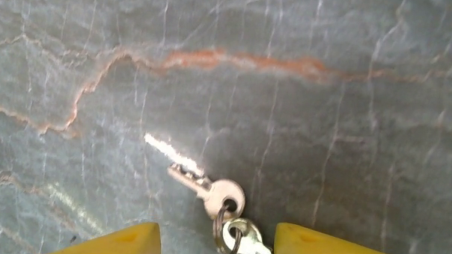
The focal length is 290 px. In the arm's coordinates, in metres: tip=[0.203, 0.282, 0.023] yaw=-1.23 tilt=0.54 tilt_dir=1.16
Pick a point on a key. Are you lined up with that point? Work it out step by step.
Key: at (212, 193)
Going straight down, the gripper lands at: (224, 229)
Offset right in the image ≈ -0.006 m
Offset up in the image ≈ 0.011 m
Image right, in the arm's axes = (cos(yaw), sin(yaw)) = (cos(-1.23), sin(-1.23)) = (0.334, -0.942)
Image up, in the arm's axes = (-sin(yaw), cos(yaw)) = (0.942, 0.334)
Move = offset right · image right + offset up · image up = -0.006 · (0.334, -0.942) + 0.011 · (0.942, 0.334) = (0.008, 0.009) m
Goal = tip + move = (0.203, 0.282) + (0.008, 0.009) = (0.211, 0.291) m
Distance to move = √(0.008² + 0.009²) = 0.012 m
Lined up (within 0.02 m)? 0.012 < 0.02, so yes
